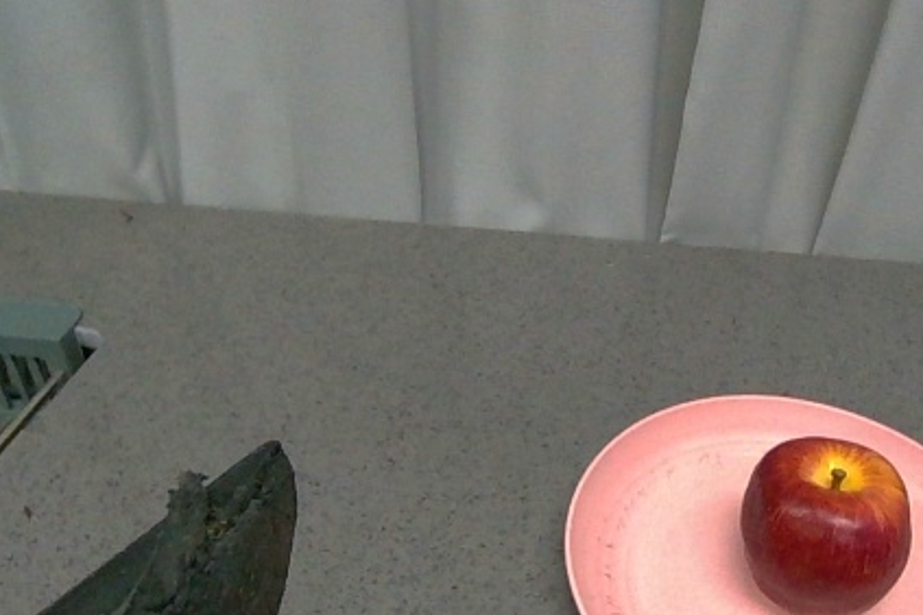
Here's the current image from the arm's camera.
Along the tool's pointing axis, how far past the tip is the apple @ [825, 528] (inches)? 7.9 inches
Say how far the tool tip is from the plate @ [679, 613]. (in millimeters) 340 millimeters
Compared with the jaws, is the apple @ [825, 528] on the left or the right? right
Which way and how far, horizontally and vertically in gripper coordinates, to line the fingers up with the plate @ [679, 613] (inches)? 1.7 inches right; 10.4 inches down
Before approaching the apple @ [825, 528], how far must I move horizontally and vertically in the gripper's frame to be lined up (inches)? 4.0 inches right; 8.0 inches down
